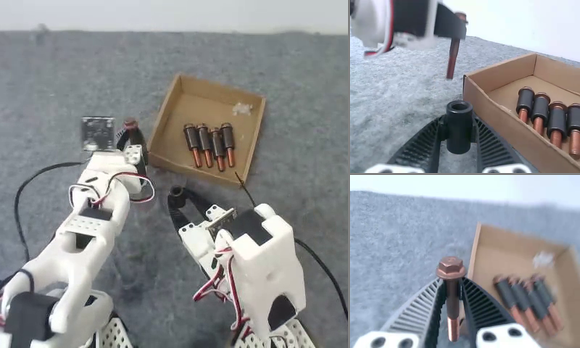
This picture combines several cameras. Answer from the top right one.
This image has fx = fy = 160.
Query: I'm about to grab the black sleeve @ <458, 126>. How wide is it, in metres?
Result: 0.017 m.
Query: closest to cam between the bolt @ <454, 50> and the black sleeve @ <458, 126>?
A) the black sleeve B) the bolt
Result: A) the black sleeve
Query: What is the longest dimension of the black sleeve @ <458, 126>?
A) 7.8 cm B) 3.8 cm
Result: B) 3.8 cm
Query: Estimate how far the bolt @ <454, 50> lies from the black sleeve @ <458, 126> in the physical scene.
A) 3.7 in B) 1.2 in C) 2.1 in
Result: A) 3.7 in
